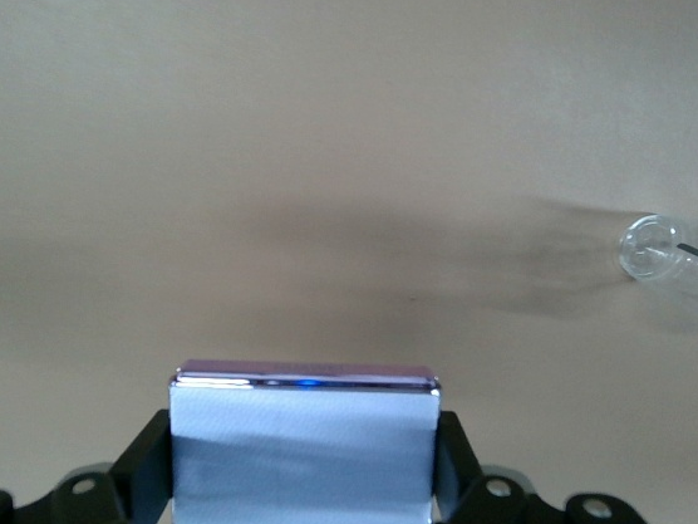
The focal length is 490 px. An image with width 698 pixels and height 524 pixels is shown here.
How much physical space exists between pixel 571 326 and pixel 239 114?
35.1 centimetres

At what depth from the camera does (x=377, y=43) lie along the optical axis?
35.9 centimetres

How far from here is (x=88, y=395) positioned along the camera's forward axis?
0.405 meters

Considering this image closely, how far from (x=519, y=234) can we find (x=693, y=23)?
0.717 feet

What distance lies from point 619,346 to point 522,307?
116mm

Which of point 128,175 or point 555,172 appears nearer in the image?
point 128,175

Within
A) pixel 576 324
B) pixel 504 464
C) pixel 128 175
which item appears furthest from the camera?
pixel 504 464

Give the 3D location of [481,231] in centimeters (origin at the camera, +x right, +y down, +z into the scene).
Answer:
(11.3, -2.6, 41.6)

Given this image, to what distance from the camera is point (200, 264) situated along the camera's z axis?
38.7 centimetres

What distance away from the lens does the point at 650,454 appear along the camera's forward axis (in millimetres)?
521

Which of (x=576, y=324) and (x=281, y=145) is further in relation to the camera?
(x=576, y=324)

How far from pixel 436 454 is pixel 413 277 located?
283 mm

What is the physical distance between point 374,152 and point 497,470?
0.344m

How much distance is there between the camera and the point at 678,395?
1.651ft

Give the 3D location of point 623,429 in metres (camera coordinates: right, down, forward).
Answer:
(0.283, 0.173, 0.505)

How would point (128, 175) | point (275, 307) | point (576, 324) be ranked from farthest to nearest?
point (576, 324) → point (275, 307) → point (128, 175)

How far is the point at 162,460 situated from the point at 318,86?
29.5 centimetres

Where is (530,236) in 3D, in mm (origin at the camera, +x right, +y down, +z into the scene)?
(158, -22, 424)

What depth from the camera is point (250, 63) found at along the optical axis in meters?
0.350

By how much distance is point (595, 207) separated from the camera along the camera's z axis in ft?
1.398

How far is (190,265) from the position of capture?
0.386 metres

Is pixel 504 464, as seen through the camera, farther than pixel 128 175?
Yes

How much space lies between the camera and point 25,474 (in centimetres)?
41.8
